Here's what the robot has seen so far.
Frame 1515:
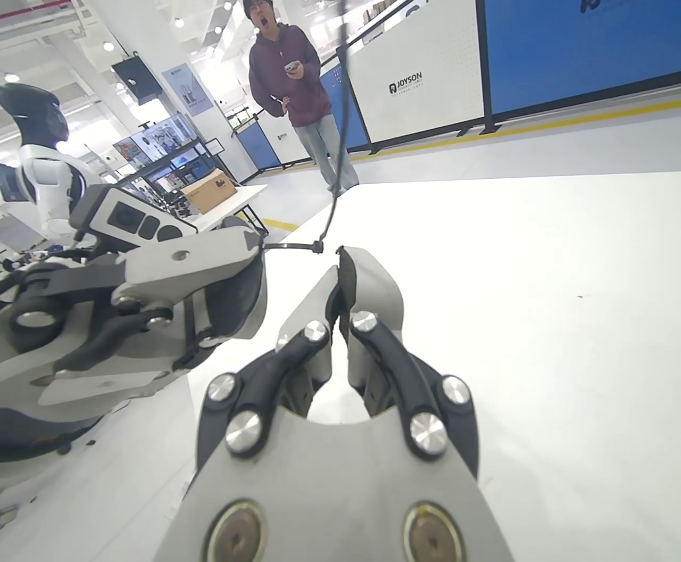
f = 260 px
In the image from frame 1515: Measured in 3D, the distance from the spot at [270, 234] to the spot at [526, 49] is 2.3 m.
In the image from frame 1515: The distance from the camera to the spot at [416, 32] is 1.9 m.
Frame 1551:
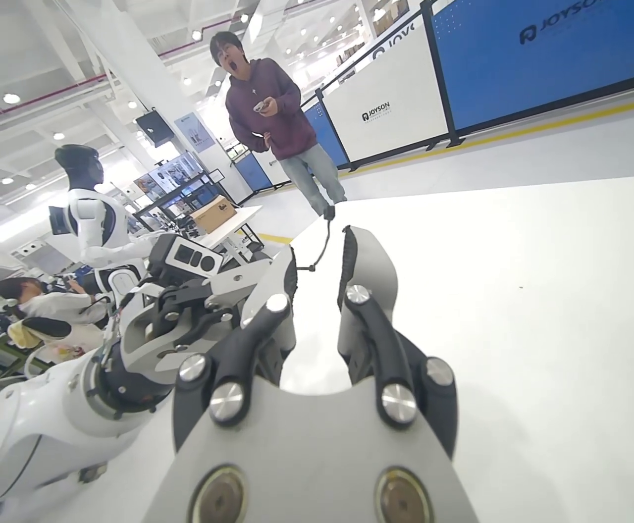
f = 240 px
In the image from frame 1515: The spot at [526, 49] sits 1.6 m from the camera.
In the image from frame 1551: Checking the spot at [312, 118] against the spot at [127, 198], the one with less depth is the spot at [312, 118].
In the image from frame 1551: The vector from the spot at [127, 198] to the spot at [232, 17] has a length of 4.1 m.
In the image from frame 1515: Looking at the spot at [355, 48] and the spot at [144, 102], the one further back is the spot at [144, 102].
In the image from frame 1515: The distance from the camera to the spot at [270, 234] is 2.3 m.
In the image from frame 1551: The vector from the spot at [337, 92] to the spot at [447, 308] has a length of 3.0 m.
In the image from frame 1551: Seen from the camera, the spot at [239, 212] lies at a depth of 1.8 m.
